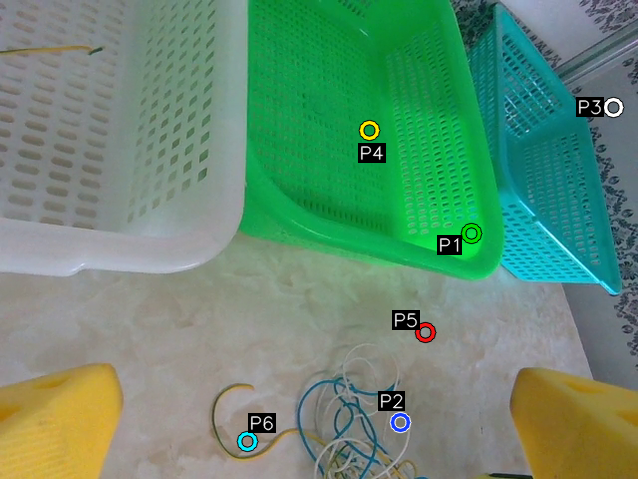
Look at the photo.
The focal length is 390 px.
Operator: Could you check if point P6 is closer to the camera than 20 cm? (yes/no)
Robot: no
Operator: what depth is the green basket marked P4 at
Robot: 42.7 cm from the camera.
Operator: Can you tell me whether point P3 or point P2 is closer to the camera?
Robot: Looks like point P2.
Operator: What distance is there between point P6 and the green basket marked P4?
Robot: They're about 32.3 cm apart.
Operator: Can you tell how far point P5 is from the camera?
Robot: Approximately 38.8 cm.
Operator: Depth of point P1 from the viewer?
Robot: Approximately 34.5 cm.
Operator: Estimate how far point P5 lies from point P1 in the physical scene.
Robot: It comes to 11.0 cm.
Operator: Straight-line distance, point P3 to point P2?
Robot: 66.0 cm or so.
